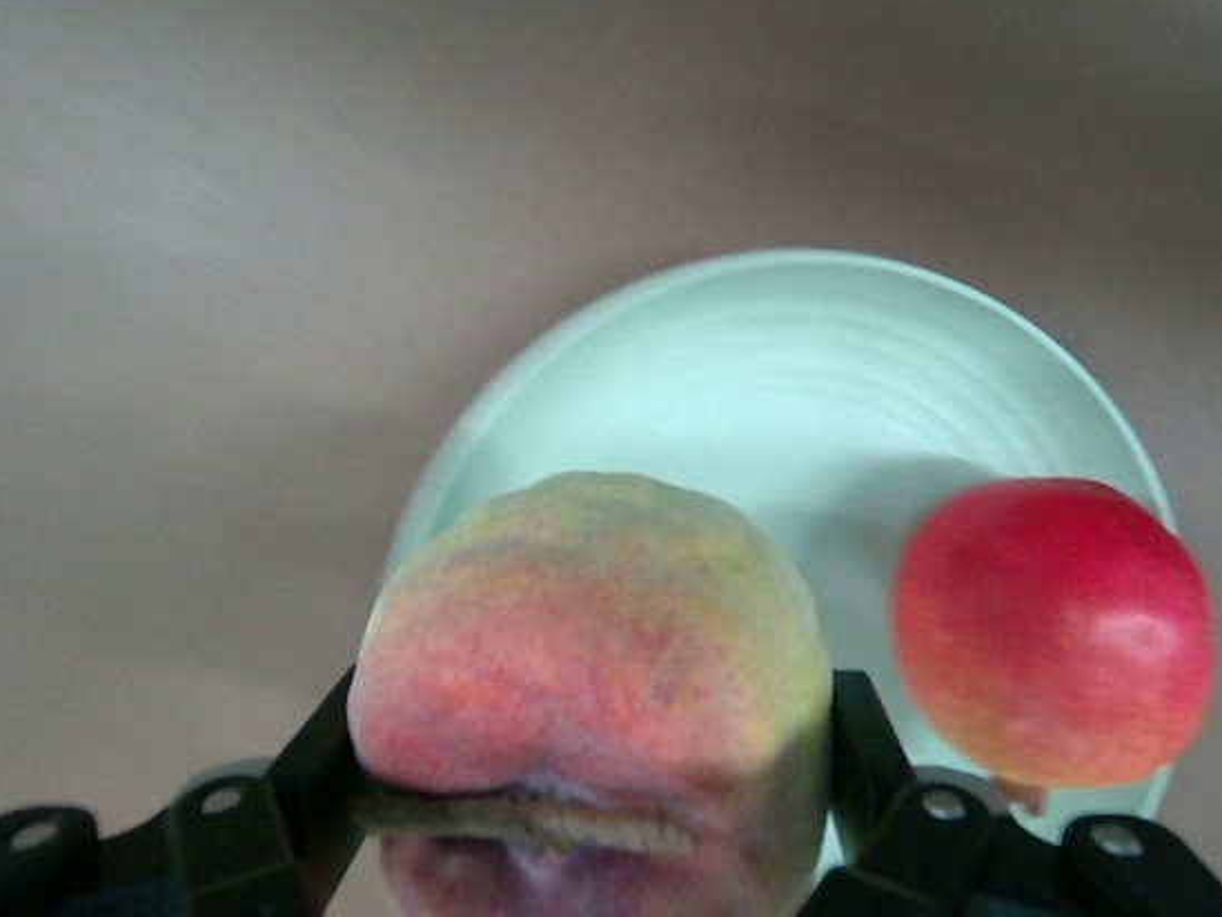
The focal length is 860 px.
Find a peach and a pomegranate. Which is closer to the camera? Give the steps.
Peach: pixel (595, 684), depth: about 11.9 cm
Pomegranate: pixel (1051, 628), depth: about 20.4 cm
Depths: 11.9 < 20.4
Closer: peach
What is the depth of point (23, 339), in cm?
23.6
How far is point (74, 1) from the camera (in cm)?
23.6
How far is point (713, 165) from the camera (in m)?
0.257
